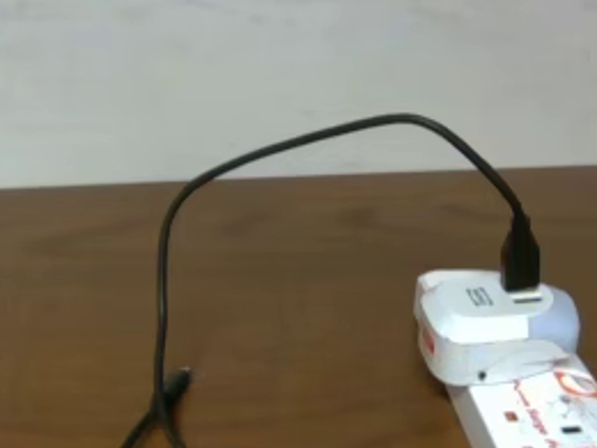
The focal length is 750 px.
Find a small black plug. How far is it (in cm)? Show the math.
Pixel: (522, 249)
Edges: (521, 214), (521, 290)
Span in the image = 290 − 214 = 76 px
Physical span ≈ 3.6 cm
Depth = focal length × physical span ÷ span in the image = 750 × 3.6 ÷ 76 = 35.5 cm
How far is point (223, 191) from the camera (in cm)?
61.2
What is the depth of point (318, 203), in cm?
58.4
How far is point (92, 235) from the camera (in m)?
0.549
